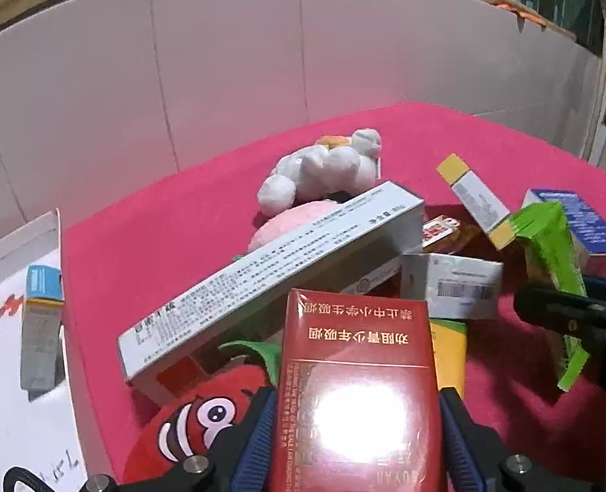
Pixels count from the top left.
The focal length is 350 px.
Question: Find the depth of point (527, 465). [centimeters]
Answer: 5.8 cm

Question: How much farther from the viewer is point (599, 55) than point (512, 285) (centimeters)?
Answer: 97.5 cm

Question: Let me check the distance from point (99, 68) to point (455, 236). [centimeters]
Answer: 38.2 cm

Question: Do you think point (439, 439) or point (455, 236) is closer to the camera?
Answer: point (439, 439)

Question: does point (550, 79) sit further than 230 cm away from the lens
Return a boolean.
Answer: false

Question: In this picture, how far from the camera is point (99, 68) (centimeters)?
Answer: 29.6 cm

